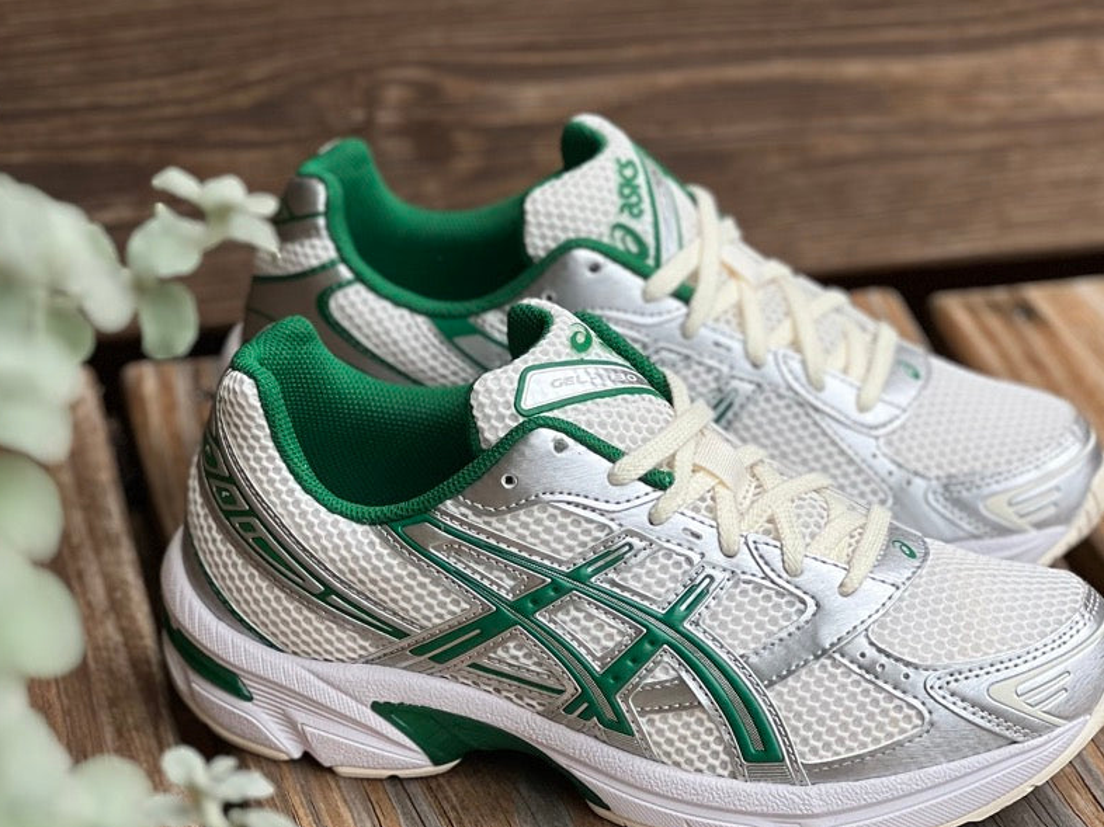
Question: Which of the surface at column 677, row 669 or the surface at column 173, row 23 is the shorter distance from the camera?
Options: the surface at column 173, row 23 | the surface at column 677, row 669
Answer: the surface at column 677, row 669

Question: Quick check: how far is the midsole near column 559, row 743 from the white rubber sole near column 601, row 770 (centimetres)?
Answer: 1.4 cm

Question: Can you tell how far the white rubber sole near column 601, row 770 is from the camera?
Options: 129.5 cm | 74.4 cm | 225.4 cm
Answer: 74.4 cm

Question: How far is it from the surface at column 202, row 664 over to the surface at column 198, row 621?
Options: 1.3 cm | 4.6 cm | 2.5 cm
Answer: 1.3 cm

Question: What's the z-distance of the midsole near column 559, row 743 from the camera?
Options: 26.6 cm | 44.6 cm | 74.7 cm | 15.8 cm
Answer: 74.7 cm

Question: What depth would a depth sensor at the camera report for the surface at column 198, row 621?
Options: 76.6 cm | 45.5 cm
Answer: 76.6 cm

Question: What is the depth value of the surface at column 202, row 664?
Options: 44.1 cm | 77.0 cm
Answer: 77.0 cm

